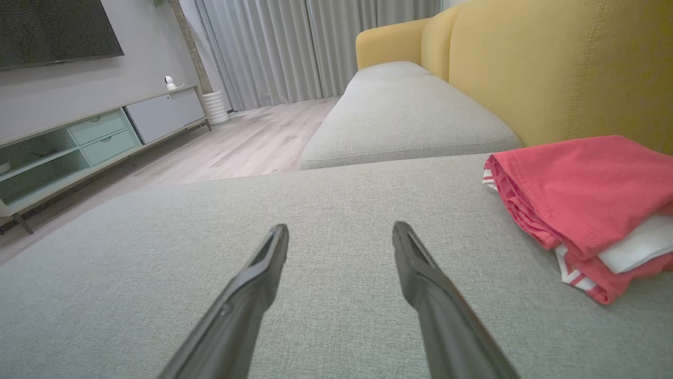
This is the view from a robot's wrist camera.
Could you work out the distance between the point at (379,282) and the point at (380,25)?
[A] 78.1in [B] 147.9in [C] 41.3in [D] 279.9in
[B]
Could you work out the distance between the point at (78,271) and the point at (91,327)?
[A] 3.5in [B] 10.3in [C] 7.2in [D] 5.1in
[D]
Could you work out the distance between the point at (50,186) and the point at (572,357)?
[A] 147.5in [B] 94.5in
[B]
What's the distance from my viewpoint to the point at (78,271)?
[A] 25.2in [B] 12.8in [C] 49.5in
[B]
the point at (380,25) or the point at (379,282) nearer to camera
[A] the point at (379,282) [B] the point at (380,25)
[A]
